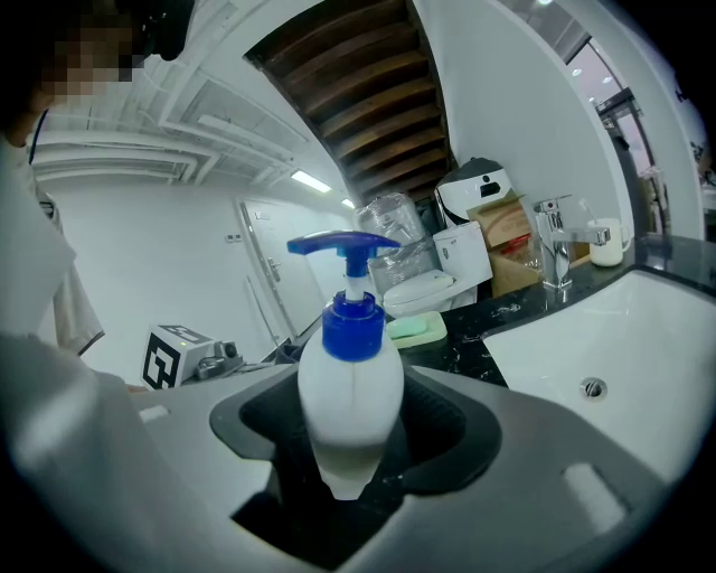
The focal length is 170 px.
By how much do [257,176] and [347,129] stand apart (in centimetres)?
145.3

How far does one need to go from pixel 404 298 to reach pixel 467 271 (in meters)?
0.376

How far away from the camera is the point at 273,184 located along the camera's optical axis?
7.342 ft

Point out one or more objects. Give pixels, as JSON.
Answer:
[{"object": "white soap dispenser", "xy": [350, 404]}, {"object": "tap", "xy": [556, 249]}]

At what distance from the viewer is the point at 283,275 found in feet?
7.259

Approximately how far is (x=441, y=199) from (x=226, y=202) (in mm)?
2321

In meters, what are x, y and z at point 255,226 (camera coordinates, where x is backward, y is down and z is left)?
(-1.965, -0.751, 1.292)

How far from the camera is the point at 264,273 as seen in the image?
6.449 ft

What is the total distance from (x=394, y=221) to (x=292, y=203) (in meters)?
2.424

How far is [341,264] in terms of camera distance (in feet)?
12.754

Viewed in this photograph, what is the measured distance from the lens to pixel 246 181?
197.2 centimetres

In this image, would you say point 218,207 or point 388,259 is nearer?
point 388,259

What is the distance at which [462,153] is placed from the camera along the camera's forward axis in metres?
1.393

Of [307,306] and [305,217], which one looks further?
[305,217]

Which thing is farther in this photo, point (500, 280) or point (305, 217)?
point (305, 217)

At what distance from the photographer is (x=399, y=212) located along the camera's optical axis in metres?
1.180

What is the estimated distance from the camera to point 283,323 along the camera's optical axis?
201.5 centimetres

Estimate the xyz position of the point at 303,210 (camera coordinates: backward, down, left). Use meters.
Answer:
(-3.129, -1.451, 1.012)
